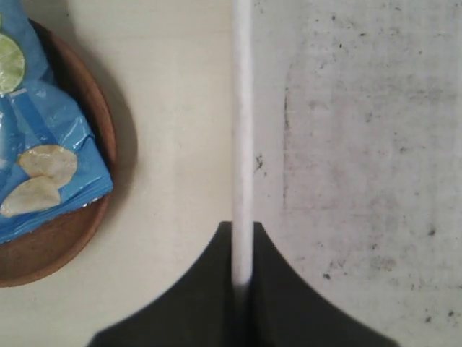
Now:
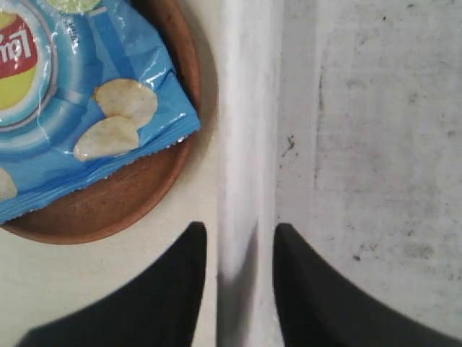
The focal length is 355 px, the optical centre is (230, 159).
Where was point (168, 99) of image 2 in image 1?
[87, 161]
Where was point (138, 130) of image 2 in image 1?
[59, 189]
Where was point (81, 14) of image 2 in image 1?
[2, 95]
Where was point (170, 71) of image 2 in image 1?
[89, 136]
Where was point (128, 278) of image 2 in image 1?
[61, 314]
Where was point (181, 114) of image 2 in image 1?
[97, 177]
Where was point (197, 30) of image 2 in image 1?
[117, 95]
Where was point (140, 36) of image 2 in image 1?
[60, 109]
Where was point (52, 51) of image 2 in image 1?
out of view
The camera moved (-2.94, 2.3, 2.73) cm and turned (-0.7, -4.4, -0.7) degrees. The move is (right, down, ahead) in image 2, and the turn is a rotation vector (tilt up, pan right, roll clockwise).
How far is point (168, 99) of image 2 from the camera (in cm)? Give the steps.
In image 1: (87, 161)
Lens distortion: small
With the camera's turn undone = (87, 161) rotated by (0.7, 4.4, 0.7) degrees = (118, 155)
Parallax in y = 155 − 99 = 56 px
Pixels from centre = 155 − 159 = -4 px
Depth = (focal length × move down − pixels from centre × move ahead) ÷ parallax = (355 × 2.3 − (-4) × 2.73) ÷ 56 = (816.5 − (-10.92)) ÷ 56 = 827.42 ÷ 56 = 14.8 cm
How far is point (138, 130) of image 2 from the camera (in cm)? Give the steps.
In image 1: (59, 189)
Lens distortion: small
With the camera's turn undone = (59, 189) rotated by (0.7, 4.4, 0.7) degrees = (91, 182)
Parallax in y = 182 − 130 = 52 px
Pixels from centre = 182 − 159 = 23 px
Depth = (focal length × move down − pixels from centre × move ahead) ÷ parallax = (355 × 2.3 − 23 × 2.73) ÷ 52 = (816.5 − 62.79) ÷ 52 = 753.71 ÷ 52 = 14.5 cm
